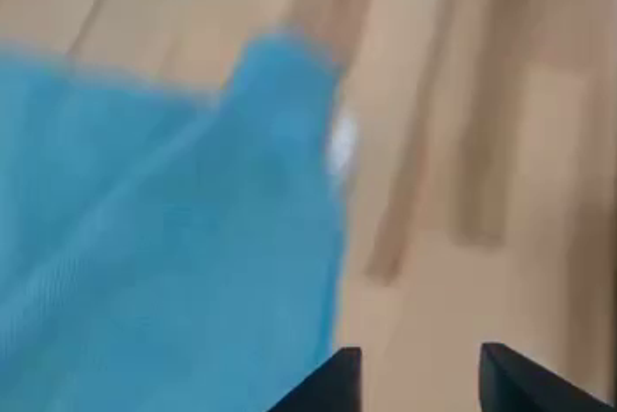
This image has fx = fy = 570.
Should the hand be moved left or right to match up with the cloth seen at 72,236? left
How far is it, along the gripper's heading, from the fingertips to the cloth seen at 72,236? 5.1 in
